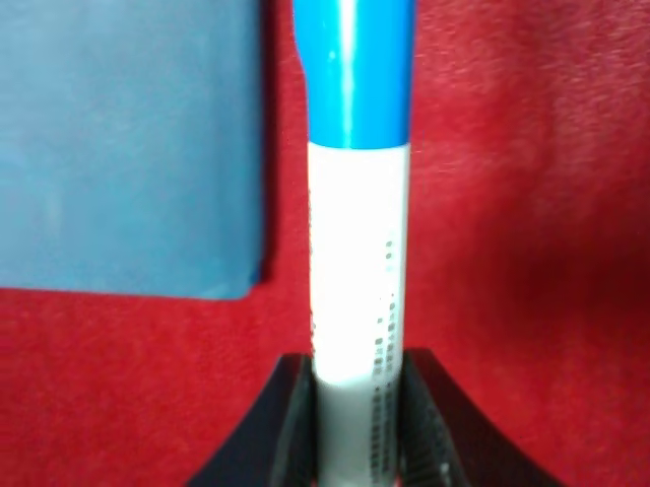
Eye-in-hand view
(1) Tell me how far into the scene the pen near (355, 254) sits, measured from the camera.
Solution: Estimated at 8.9 centimetres.
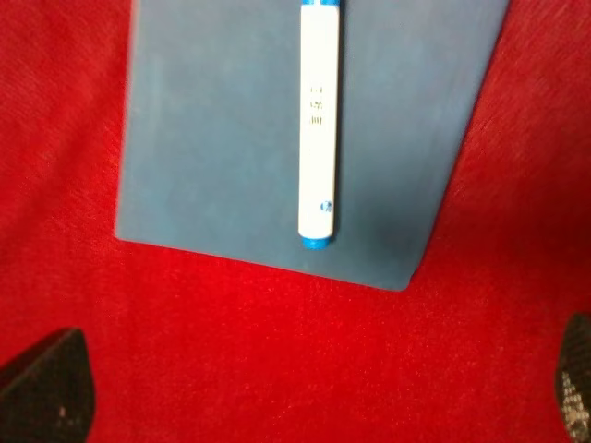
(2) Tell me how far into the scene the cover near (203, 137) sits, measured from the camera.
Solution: Estimated at 26.0 centimetres.
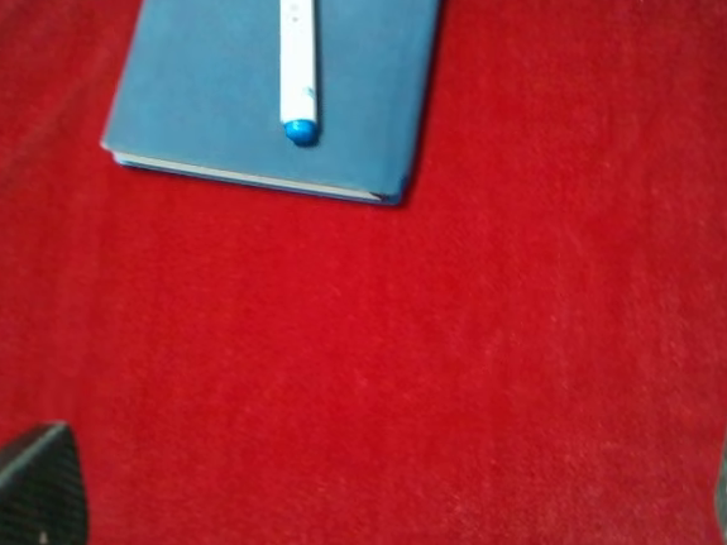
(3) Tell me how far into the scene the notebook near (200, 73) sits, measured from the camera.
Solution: Estimated at 39.2 centimetres.
